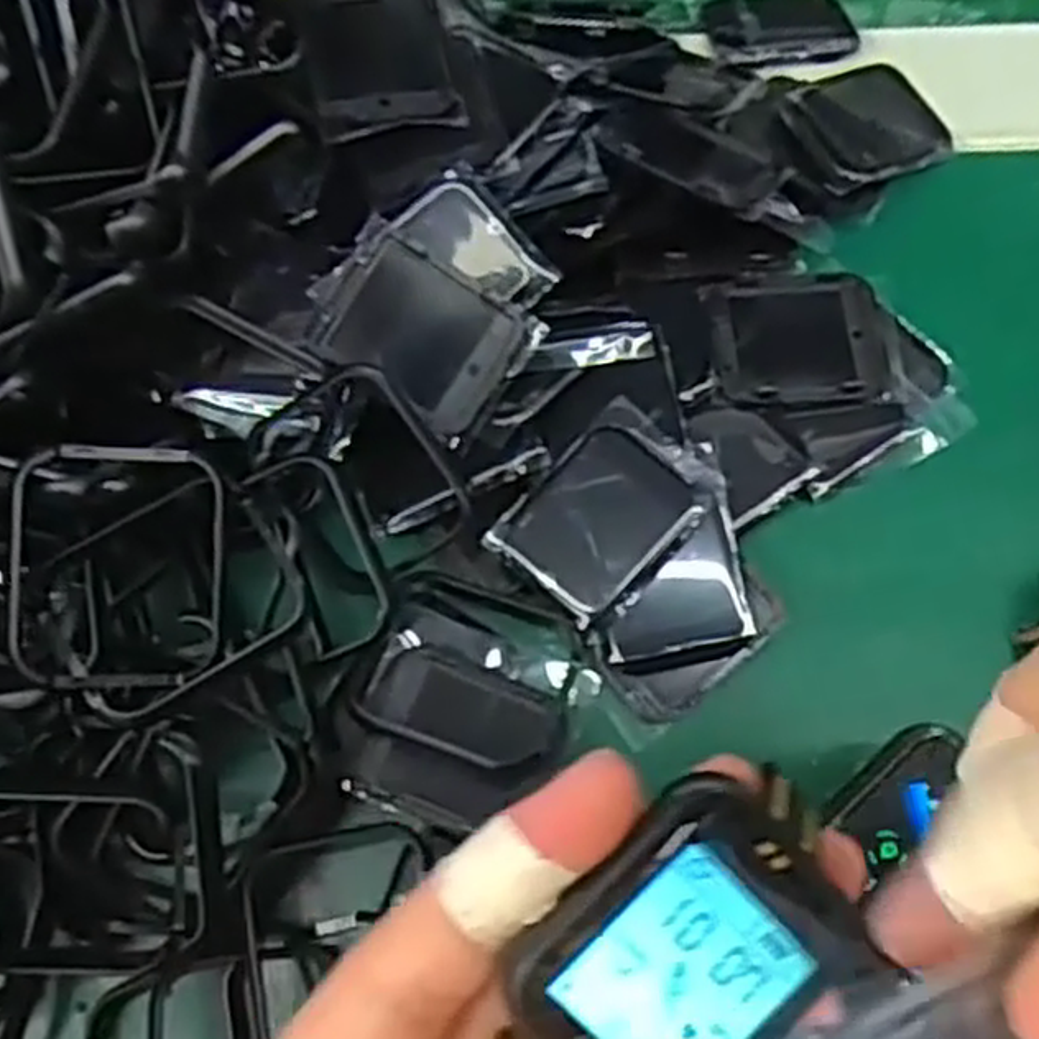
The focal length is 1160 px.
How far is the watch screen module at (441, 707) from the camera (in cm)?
24.0
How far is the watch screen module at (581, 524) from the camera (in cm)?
25.1
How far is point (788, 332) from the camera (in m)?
0.27
